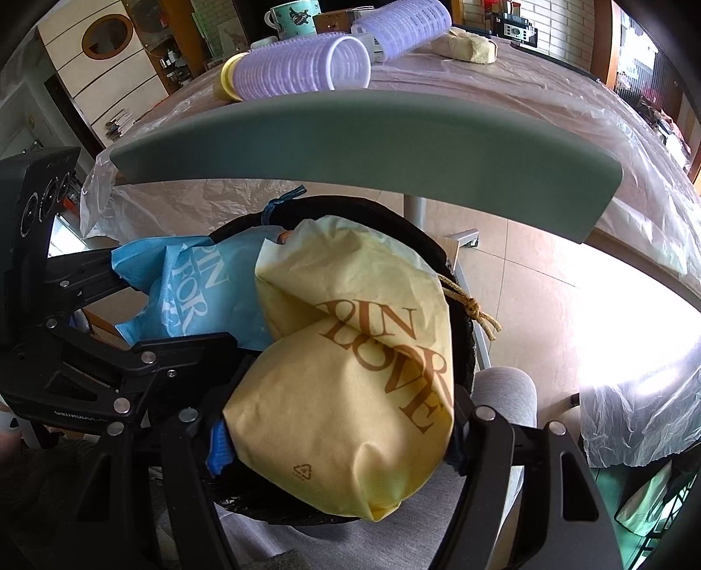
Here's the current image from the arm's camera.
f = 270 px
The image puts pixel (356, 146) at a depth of 8 cm.
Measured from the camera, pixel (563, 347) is 73 cm away.
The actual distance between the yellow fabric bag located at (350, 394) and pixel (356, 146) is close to 8 cm.
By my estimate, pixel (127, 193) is 29 cm from the camera.
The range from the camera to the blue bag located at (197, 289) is 12 cm.
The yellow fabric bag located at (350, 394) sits 7 cm from the camera.
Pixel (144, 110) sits 160 cm from the camera.
